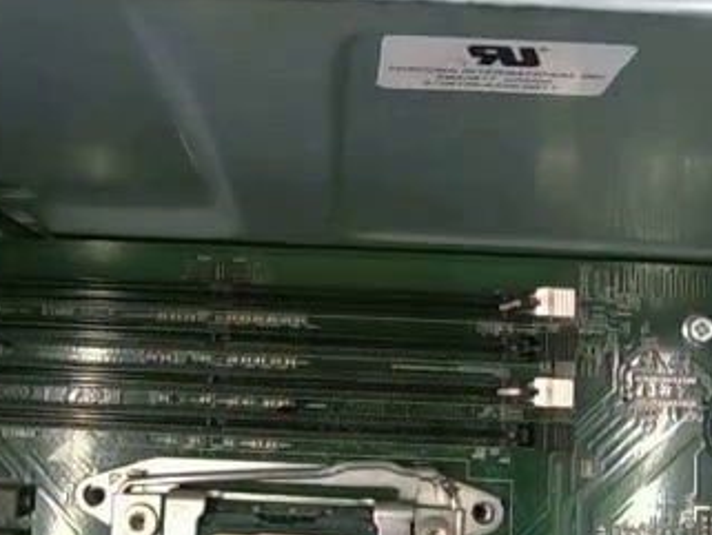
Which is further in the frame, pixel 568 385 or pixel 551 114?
pixel 568 385

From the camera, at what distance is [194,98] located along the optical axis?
0.421 feet

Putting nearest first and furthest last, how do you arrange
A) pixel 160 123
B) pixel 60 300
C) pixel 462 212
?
pixel 160 123
pixel 462 212
pixel 60 300

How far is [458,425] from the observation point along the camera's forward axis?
212 mm

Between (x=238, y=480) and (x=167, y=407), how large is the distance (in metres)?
0.025

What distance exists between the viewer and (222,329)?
0.214m

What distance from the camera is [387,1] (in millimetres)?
73

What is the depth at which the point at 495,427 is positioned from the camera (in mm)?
212

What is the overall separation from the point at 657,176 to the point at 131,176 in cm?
9.8

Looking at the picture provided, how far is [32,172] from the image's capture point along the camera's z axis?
0.176 meters

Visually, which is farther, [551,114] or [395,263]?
[395,263]

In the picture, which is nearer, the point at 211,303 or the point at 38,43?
the point at 38,43

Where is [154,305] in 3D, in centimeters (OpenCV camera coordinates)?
(-5.0, 0.9, 21.4)

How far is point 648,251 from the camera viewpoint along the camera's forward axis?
218 millimetres

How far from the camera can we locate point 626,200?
0.174 metres

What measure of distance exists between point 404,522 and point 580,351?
0.060 meters

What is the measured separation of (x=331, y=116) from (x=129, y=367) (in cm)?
10.4

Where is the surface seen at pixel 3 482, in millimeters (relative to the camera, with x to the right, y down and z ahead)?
(-85, 52, 204)

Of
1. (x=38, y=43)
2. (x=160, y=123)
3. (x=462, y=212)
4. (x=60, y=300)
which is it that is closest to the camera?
(x=38, y=43)

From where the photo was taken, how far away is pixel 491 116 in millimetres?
131

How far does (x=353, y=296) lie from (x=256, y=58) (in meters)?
0.109

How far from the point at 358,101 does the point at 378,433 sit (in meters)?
0.106

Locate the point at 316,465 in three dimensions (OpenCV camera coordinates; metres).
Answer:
(-0.010, 0.047, 0.209)
